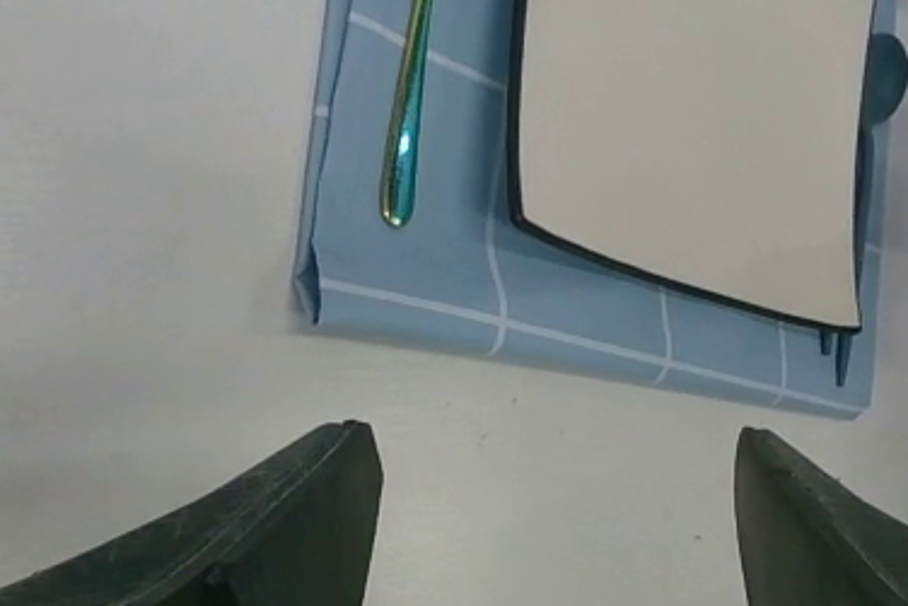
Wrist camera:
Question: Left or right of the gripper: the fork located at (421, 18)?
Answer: Looks like left.

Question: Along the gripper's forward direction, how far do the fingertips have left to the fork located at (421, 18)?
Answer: Roughly 176 mm ahead of the tips.

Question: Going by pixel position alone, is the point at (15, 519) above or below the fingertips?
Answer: In the photo, the point at (15, 519) is below the fingertips.

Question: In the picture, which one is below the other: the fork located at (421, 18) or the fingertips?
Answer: In the picture, the fingertips are below the fork located at (421, 18).

